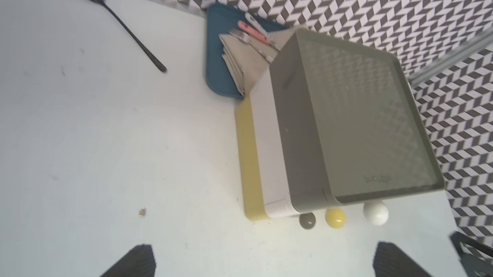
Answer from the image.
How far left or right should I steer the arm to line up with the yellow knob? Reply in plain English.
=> The lateral shift required before the jaws line up with the yellow knob is 12.0 cm to the right.
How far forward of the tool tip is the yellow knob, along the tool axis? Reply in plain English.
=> Ignoring sideways offset, the yellow knob is ahead of the fingertips along the gripper's pointing direction by 18.1 cm.
